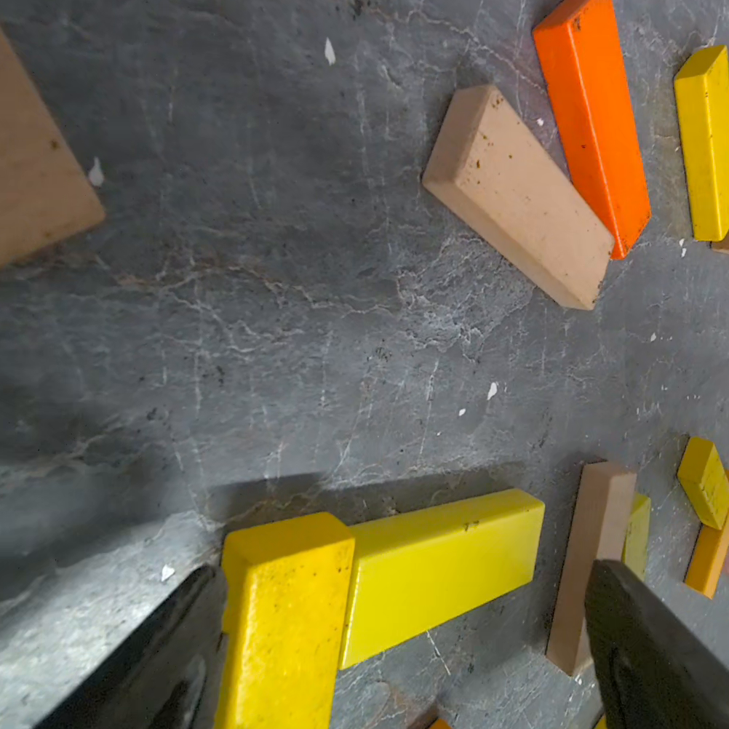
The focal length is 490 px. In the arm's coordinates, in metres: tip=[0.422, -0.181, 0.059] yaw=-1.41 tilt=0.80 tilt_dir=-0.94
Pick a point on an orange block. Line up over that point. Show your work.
Orange block: pixel (578, 36)
Spot straight below the gripper: (326, 537)
Error right in the image ≈ 0.092 m
Error up in the image ≈ 0.126 m
Image right, in the arm's axes = (cos(yaw), sin(yaw)) = (cos(-1.41), sin(-1.41)) = (0.160, -0.987)
Image up, in the arm's axes = (-sin(yaw), cos(yaw)) = (0.987, 0.160)
Move = error right * image right + error up * image up = 0.092 * (0.160, -0.987) + 0.126 * (0.987, 0.160) = (0.139, -0.071) m
New position = tip + move = (0.422, -0.181) + (0.139, -0.071) = (0.561, -0.252) m
Distance to move = sqrt(0.139^2 + (-0.071)^2) = 0.156 m
Lined up already (within 0.02 m)? 0.156 >= 0.02, so no
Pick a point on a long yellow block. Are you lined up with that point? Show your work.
Long yellow block: pixel (703, 78)
Spot straight below the gripper: (326, 537)
Error right in the image ≈ 0.203 m
Error up in the image ≈ 0.136 m
Image right, in the arm's axes = (cos(yaw), sin(yaw)) = (cos(-1.41), sin(-1.41)) = (0.160, -0.987)
Image up, in the arm's axes = (-sin(yaw), cos(yaw)) = (0.987, 0.160)
Move = error right * image right + error up * image up = 0.203 * (0.160, -0.987) + 0.136 * (0.987, 0.160) = (0.167, -0.179) m
New position = tip + move = (0.422, -0.181) + (0.167, -0.179) = (0.589, -0.360) m
Distance to move = sqrt(0.167^2 + (-0.179)^2) = 0.245 m
Lined up (within 0.02 m)? 0.245 >= 0.02, so no
